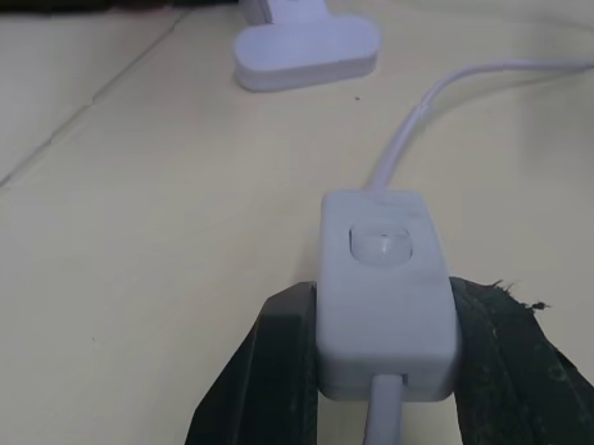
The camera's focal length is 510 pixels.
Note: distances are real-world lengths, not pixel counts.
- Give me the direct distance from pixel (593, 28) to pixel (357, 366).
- Around 0.271 m.
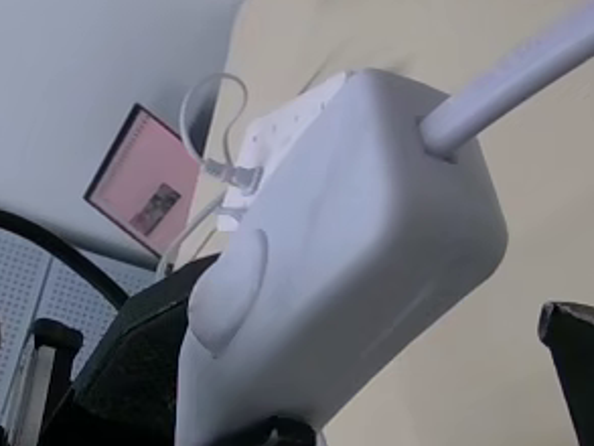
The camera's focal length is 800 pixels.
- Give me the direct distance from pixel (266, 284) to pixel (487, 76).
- Around 0.031 m.
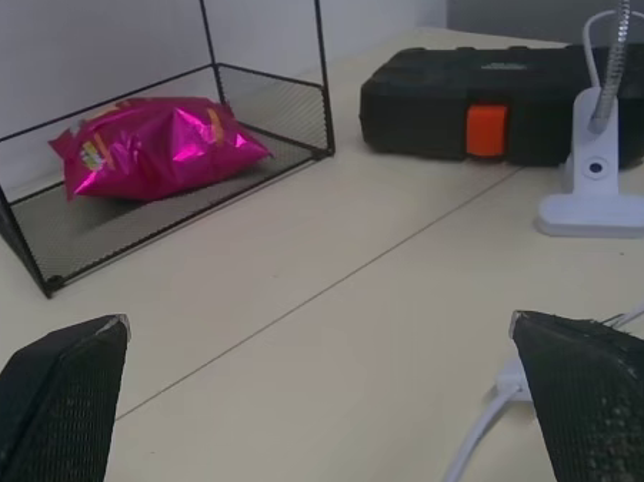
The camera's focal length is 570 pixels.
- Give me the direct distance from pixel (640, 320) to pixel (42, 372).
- Around 0.326 m.
